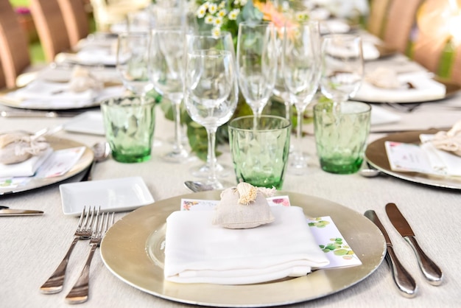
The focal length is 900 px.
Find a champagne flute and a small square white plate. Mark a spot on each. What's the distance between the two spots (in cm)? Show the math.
Champagne flute: pixel (301, 76), depth ≈ 132.7 cm
Small square white plate: pixel (105, 195), depth ≈ 118.4 cm
Gap in the image plane ≈ 31.7 cm
Depth gap = 132.7 - 118.4 = 14.3 cm
Total distance = sqrt(gap in the image plane^2 + depth gap^2) = sqrt(31.7^2 + 14.3^2) = 34.8 cm
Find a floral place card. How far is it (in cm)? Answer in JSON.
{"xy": [316, 225], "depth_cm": 105.1}
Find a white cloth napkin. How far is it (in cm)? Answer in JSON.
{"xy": [239, 249], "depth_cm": 96.9}
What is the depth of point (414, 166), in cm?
125.1
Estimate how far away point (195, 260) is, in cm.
94.8
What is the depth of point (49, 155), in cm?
132.9
